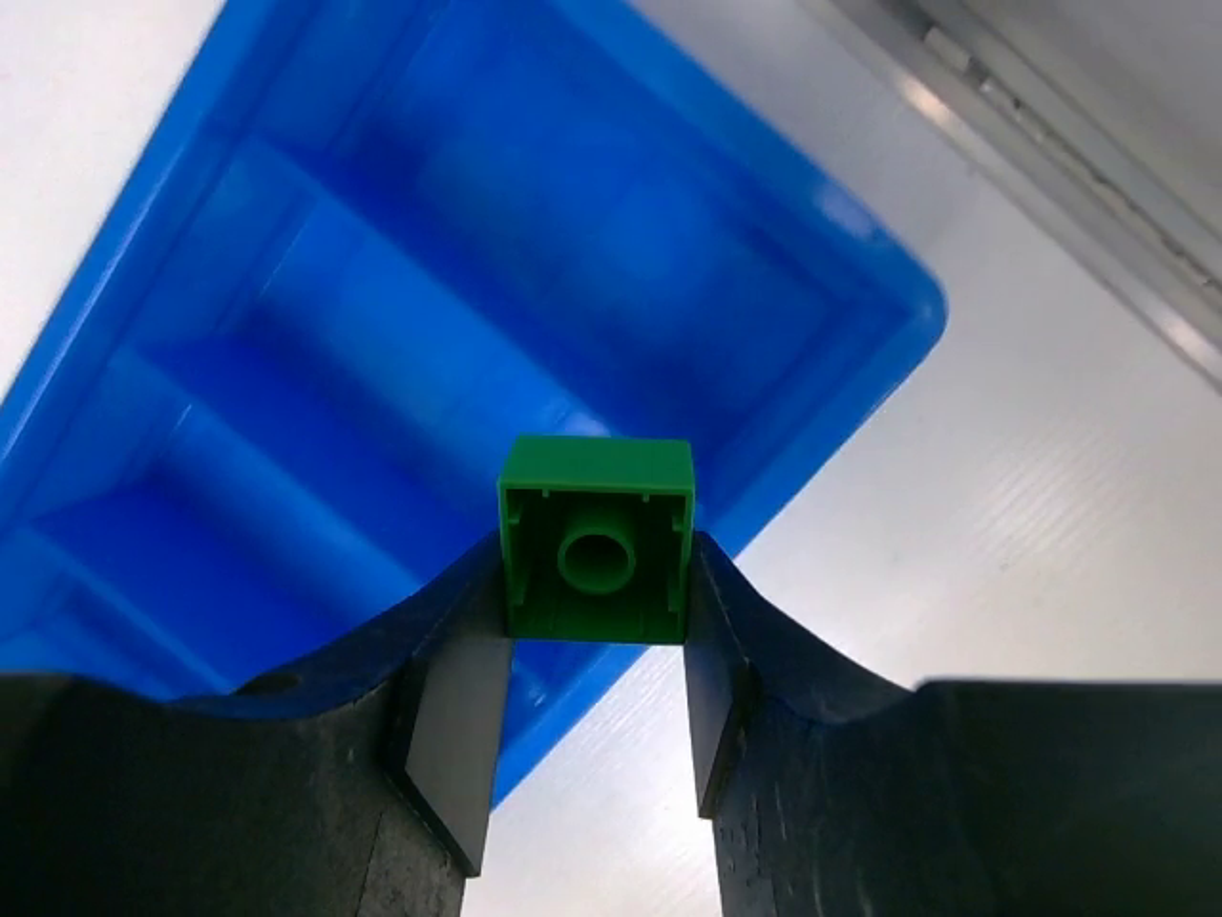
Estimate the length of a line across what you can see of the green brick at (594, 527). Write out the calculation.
Physical span: about 3.8 cm
Edge pixels: (591, 639), (598, 438)
Apparent span = sqrt((598 - 591)^2 + (639 - 438)^2) = 201 px
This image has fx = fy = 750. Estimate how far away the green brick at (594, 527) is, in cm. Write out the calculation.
Depth = focal length * physical span / apparent span = 750 * 3.8 / 201 = 14.2 cm
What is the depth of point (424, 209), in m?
0.277
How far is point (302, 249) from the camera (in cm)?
28.6
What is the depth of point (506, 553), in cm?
12.8
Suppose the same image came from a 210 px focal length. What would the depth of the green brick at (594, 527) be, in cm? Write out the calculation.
Depth = focal length * physical span / apparent span = 210 * 3.8 / 201 = 4.0 cm
